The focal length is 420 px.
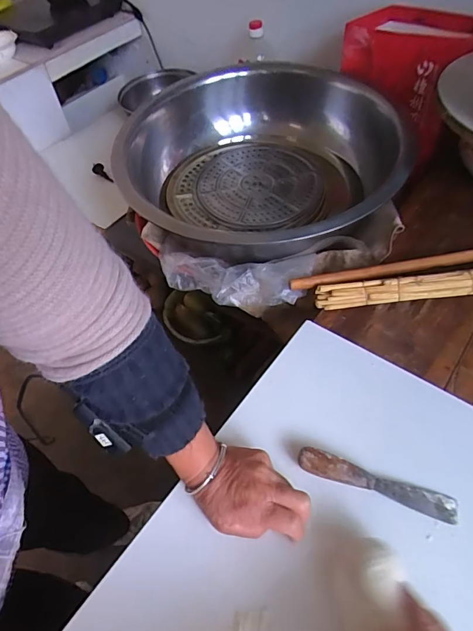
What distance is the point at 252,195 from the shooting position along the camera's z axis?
2.878ft

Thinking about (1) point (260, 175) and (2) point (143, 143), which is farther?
(1) point (260, 175)

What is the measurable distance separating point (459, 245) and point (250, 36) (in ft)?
2.66

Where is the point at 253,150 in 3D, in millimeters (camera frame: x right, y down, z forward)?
(40, -381, 962)

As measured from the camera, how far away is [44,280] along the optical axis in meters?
0.24

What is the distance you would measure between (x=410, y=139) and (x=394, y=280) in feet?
1.48

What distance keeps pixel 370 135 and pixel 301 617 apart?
77.4 cm

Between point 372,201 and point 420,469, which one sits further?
point 372,201

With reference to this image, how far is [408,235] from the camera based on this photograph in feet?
2.35

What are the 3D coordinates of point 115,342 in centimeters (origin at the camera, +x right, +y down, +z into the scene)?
(-9.1, 2.0, 31.3)

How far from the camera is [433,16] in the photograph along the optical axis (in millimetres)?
852

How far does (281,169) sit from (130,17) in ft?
2.95

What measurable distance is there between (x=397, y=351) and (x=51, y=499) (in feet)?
2.51

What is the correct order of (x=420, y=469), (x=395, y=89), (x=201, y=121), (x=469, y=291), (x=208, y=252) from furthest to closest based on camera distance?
(x=201, y=121), (x=395, y=89), (x=208, y=252), (x=469, y=291), (x=420, y=469)

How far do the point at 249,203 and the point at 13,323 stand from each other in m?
0.67

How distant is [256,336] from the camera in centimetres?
128.9

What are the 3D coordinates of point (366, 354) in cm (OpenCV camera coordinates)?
(17.2, 5.2, 55.3)

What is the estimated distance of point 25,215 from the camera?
21.8 centimetres

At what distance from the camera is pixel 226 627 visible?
0.39 meters

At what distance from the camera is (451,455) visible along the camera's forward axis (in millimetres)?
492

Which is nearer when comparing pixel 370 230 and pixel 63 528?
pixel 370 230

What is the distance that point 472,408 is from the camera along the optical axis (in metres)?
0.49

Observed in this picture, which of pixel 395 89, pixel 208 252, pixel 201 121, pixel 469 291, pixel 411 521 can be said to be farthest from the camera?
pixel 201 121
